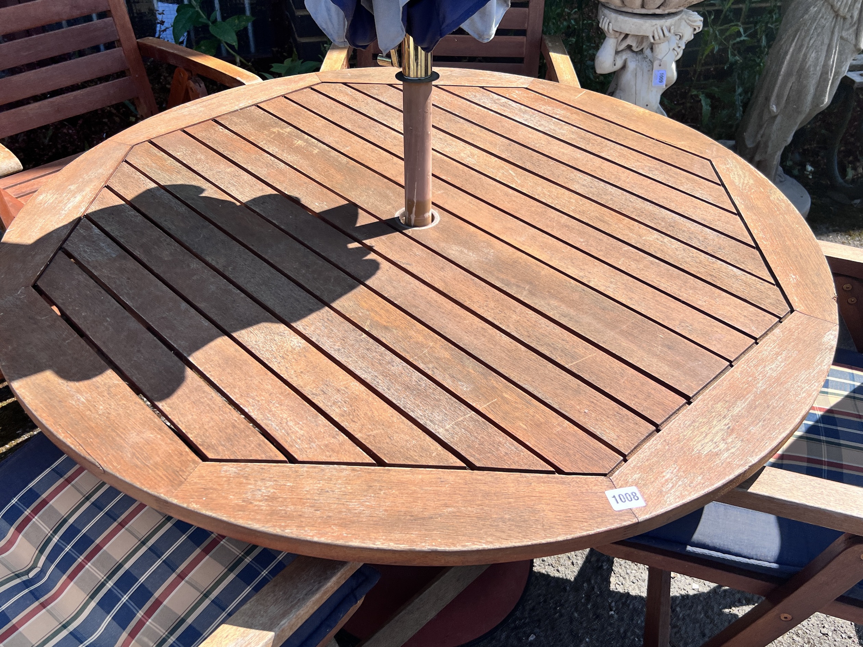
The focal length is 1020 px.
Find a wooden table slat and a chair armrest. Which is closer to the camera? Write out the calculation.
Wooden table slat: at (460, 246), depth ≈ 144.9 cm
Chair armrest: at (196, 62), depth ≈ 193.3 cm
Compare the depths: 144.9 < 193.3
Answer: wooden table slat
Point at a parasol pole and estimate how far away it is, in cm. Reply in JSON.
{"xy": [417, 134], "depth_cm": 142.3}
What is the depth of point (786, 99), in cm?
236.3
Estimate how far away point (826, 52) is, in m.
2.266
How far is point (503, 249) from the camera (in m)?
1.445
